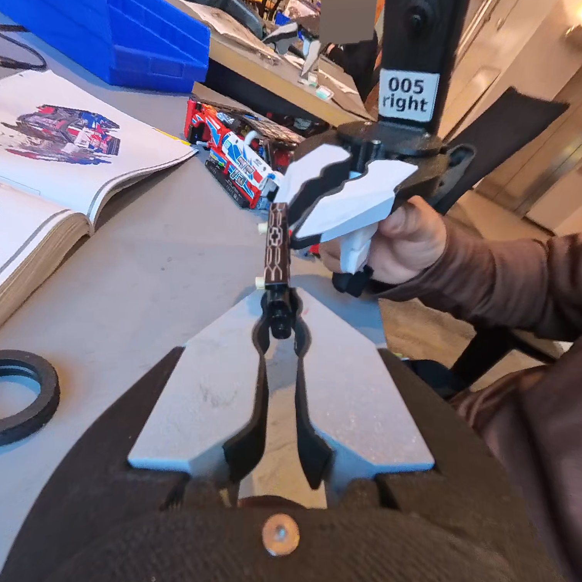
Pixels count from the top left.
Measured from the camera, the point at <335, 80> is 1157 mm away.
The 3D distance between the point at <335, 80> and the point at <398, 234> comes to 1152 mm.
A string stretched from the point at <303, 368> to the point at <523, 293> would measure 353 mm.
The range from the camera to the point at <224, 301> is 248 mm.
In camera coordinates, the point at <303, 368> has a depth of 88 mm.
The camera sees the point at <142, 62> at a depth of 492 mm.
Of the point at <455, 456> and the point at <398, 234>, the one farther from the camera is the point at <398, 234>.
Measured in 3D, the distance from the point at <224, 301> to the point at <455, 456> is 207 mm.
